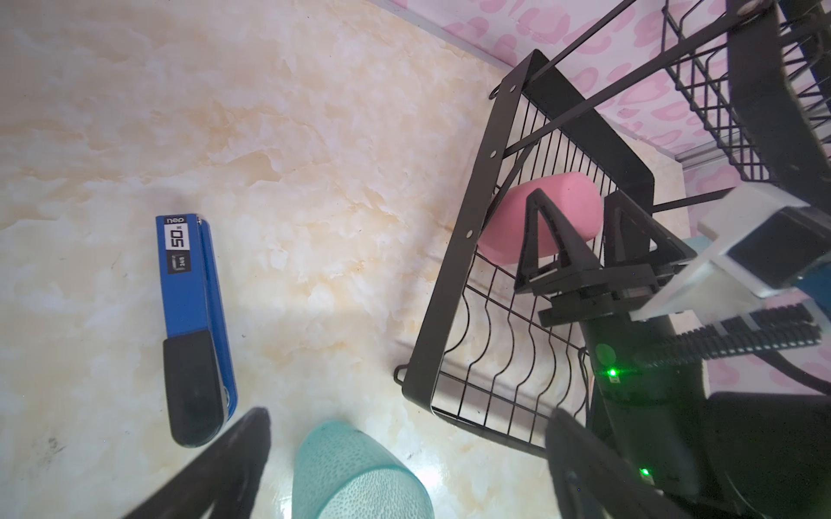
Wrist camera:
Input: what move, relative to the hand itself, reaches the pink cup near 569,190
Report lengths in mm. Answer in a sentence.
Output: That's 146 mm right, 26 mm up and 186 mm forward.
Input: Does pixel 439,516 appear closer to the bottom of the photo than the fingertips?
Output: Yes.
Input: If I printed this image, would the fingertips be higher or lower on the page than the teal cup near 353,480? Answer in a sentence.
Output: In the image, the fingertips appear higher than the teal cup near 353,480.
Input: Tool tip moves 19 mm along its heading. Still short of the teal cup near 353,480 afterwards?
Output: yes
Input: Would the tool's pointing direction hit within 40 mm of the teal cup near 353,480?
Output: no
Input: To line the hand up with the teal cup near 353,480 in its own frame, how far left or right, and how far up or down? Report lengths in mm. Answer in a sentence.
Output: To center the teal cup near 353,480 on the tool axis, the gripper moves 26 mm left and 83 mm down.
